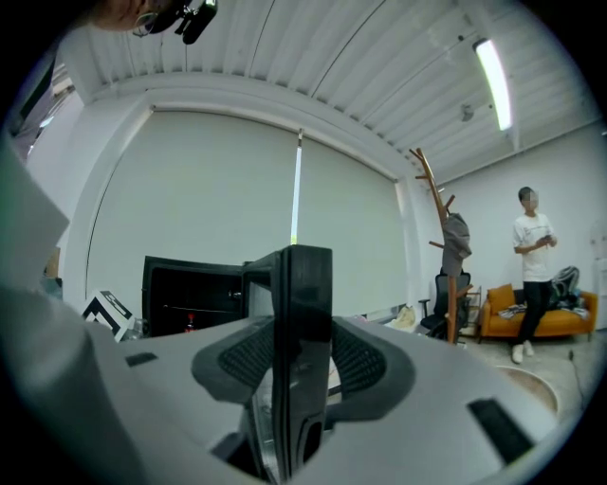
(1) Tell me the distance between the camera and the spot at (378, 170). Answer in m. Use a full sentence.
Solution: The spot at (378, 170) has a depth from the camera of 1.91 m.
(2) Which one's further back, the spot at (413, 324) or the spot at (427, 215)? Use a full sentence.
Solution: Out of the spot at (413, 324) and the spot at (427, 215), the one further from the camera is the spot at (427, 215).
(3) how far is the spot at (237, 210) from the spot at (307, 280) in real life
Answer in m. Use a full sentence.
Solution: The Euclidean distance from the spot at (307, 280) to the spot at (237, 210) measures 1.08 m.
(4) Along the viewing direction, how far away is the spot at (309, 278) (m)? Use a full sentence.
Solution: The depth at the spot at (309, 278) is 0.10 m.
(5) I'm trying to figure out if the spot at (362, 145) or the spot at (307, 280) is closer to the camera. Which? Use a full sentence.
Solution: Between the spot at (307, 280) and the spot at (362, 145), the nearer to the camera turns out to be the spot at (307, 280).
(6) Distance of the spot at (378, 170) relative to the spot at (309, 278) (m)? Use a full sentence.
Solution: From the spot at (309, 278) to the spot at (378, 170) it is 2.43 m.
(7) What's the depth of the spot at (237, 210) in this frame (m)? Use a full sentence.
Solution: The distance from the camera to the spot at (237, 210) comes out to 1.01 m.
